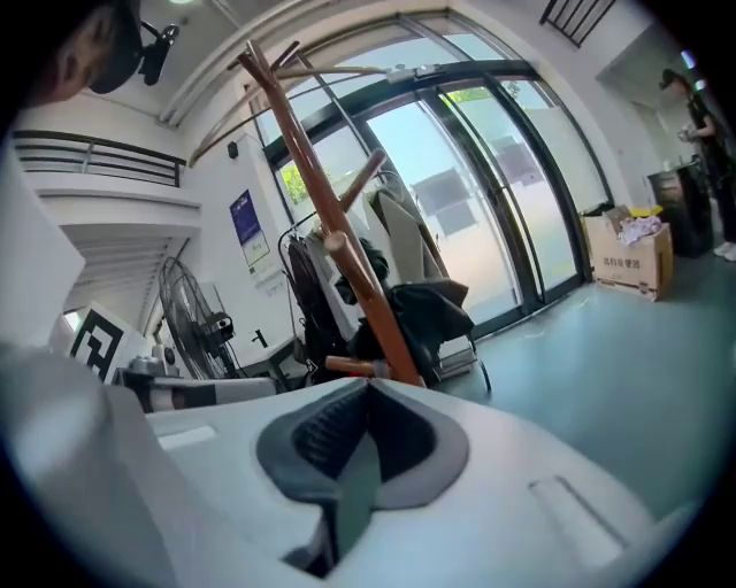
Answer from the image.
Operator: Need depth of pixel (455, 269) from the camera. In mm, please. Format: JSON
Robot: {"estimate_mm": 1335}
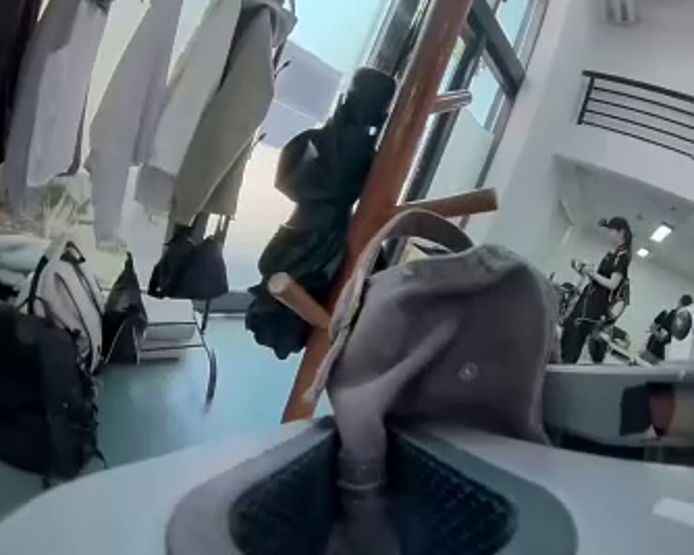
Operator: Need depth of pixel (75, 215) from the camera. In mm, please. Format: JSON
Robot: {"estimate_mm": 1262}
